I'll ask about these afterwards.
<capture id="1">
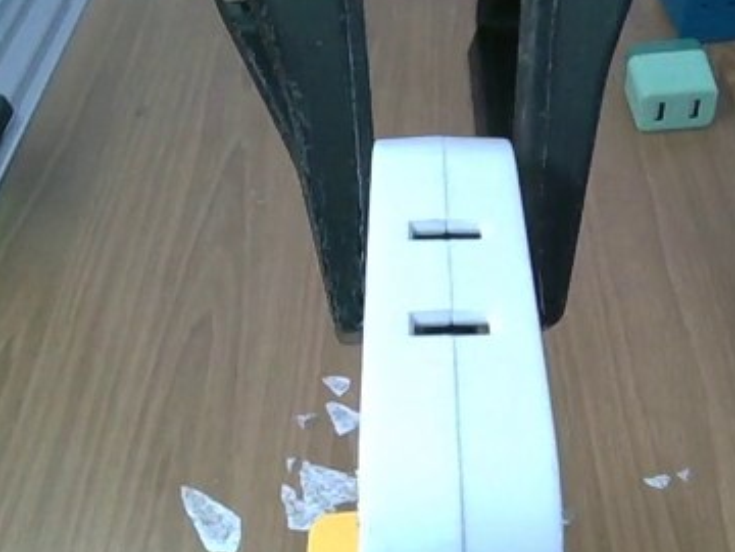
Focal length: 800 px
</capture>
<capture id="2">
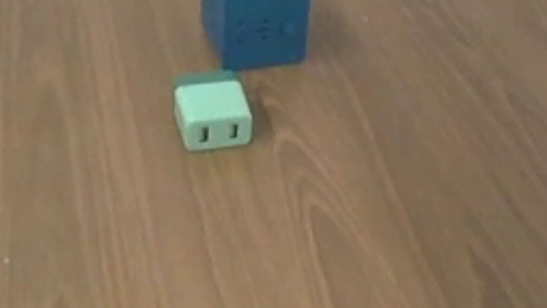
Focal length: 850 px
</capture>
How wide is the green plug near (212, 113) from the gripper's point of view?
4.3cm.
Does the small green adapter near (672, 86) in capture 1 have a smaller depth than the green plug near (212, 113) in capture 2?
Yes.
